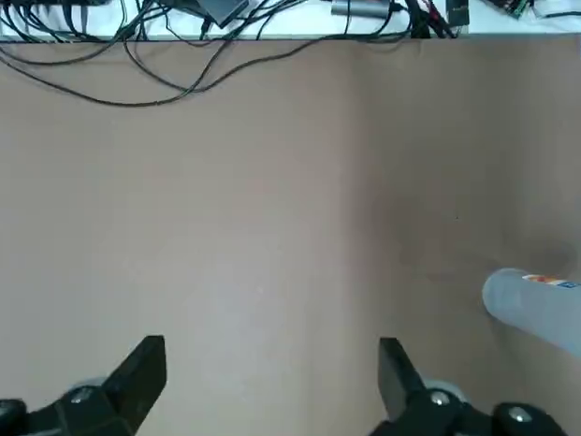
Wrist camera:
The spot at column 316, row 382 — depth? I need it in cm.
Roughly 59.5 cm.

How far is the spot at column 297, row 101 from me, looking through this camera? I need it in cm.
Maybe 61.5 cm.

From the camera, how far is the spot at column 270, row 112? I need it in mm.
It's about 616 mm away.

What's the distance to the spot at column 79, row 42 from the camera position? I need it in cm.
63.9 cm or so.

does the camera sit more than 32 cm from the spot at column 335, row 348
yes

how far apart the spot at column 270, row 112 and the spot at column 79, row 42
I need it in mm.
It's about 362 mm.

